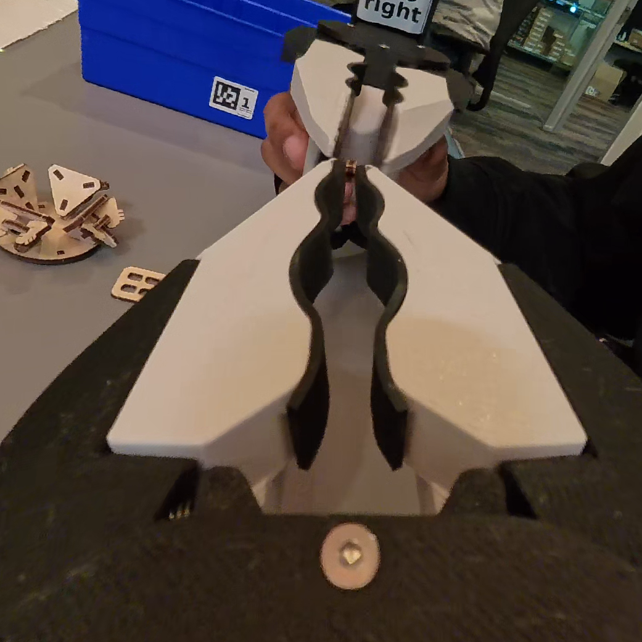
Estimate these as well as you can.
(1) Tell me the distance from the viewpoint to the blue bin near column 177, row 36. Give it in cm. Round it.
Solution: Around 39 cm.
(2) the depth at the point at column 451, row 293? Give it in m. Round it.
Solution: Somewhere near 0.09 m.
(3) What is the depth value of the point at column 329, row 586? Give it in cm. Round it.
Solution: I'd say 5 cm.
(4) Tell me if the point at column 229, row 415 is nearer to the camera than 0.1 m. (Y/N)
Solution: Y.
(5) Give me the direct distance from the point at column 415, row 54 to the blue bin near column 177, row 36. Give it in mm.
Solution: My estimate is 258 mm.
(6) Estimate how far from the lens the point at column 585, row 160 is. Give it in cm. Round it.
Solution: I'd say 336 cm.
